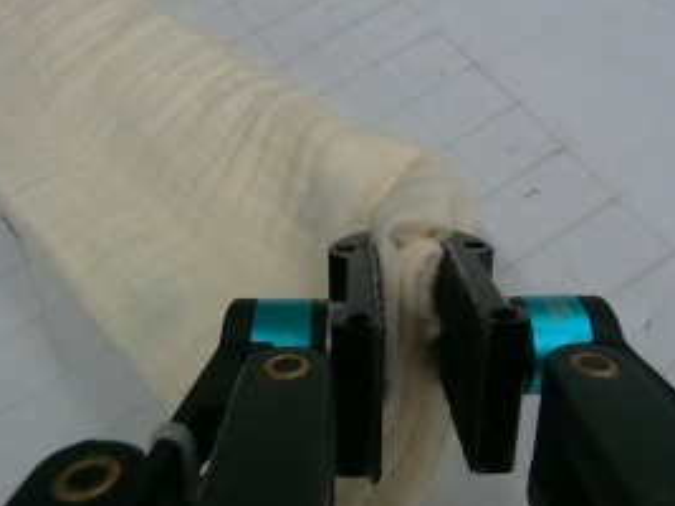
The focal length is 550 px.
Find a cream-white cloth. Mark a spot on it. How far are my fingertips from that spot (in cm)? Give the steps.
Where the fingertips would meet: at (391, 289), depth ≈ 11.2 cm
Cream-white cloth: at (175, 175), depth ≈ 14.4 cm
Ahead = object depth - fingertip depth = 14.4 - 11.2 = 3.2 cm
Right of the fingertips ≈ -5.4 cm
Down from the fingertips ≈ -2.8 cm
Total distance = sqrt(ahead^2 + right^2 + down^2) = sqrt(3.2^2 + (-5.4)^2 + (-2.8)^2) = 6.9 cm
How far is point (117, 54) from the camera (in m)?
0.173
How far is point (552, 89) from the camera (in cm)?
15.7
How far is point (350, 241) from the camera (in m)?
0.101
